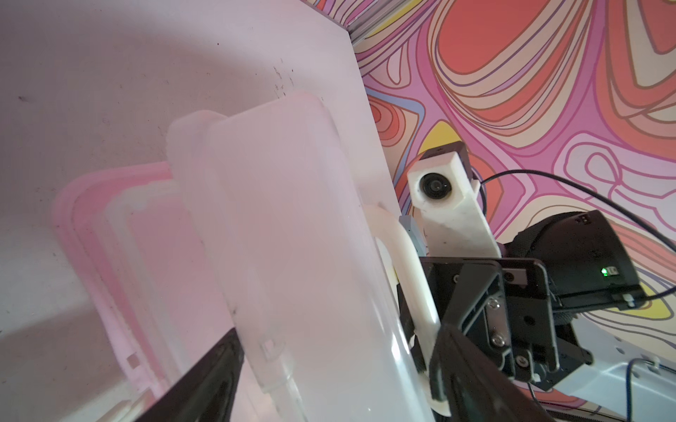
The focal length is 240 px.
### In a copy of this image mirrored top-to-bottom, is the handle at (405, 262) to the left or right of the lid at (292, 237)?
right

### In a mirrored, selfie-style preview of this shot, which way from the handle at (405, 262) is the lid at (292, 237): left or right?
right

